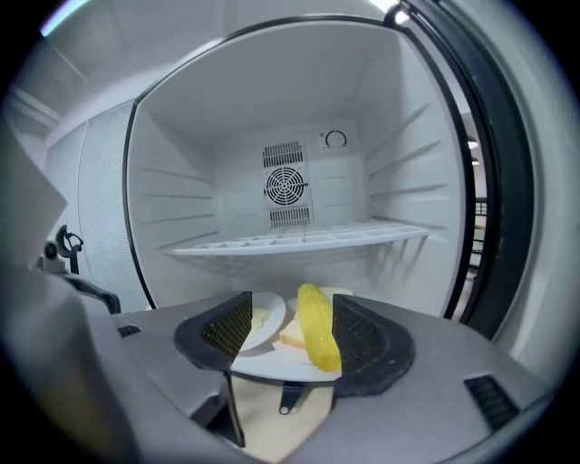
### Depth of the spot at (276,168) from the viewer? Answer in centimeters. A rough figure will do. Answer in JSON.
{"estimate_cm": 29}

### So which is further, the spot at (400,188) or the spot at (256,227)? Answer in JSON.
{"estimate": "spot at (256,227)"}

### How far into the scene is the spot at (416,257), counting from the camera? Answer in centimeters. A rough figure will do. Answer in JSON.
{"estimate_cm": 13}

